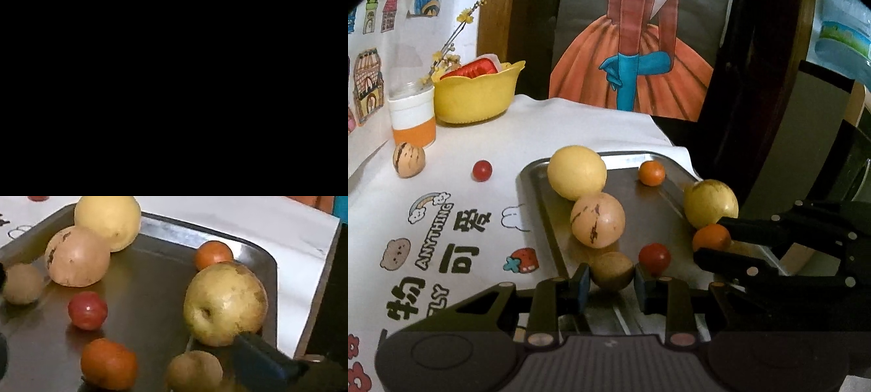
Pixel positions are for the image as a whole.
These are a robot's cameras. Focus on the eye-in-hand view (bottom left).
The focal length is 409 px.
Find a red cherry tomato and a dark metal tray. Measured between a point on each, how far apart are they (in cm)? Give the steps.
Red cherry tomato: at (87, 310), depth ≈ 24.3 cm
Dark metal tray: at (160, 256), depth ≈ 35.2 cm
Difference across the image ≈ 6.1 cm
Depth difference = 35.2 - 24.3 = 10.9 cm
Distance = √(difference across the image² + depth difference²) = √(6.1² + 10.9²) = 12.5 cm
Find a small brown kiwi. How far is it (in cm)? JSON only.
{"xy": [194, 374], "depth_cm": 19.7}
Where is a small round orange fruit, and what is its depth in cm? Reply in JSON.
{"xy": [110, 363], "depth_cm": 19.6}
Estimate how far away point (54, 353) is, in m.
0.23
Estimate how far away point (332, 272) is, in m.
0.85
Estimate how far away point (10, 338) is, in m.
0.23
